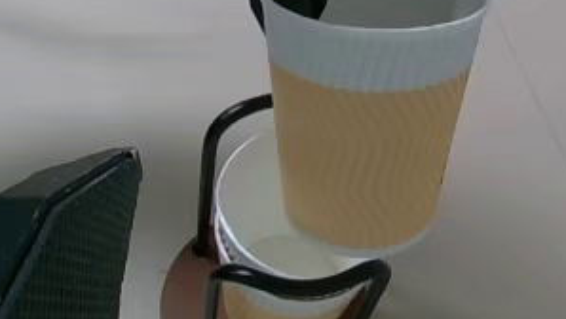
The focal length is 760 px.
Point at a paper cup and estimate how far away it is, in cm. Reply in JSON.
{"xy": [369, 78], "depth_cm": 21.8}
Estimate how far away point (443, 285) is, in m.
0.395
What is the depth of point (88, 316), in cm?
8.2
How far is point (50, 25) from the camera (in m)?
0.468
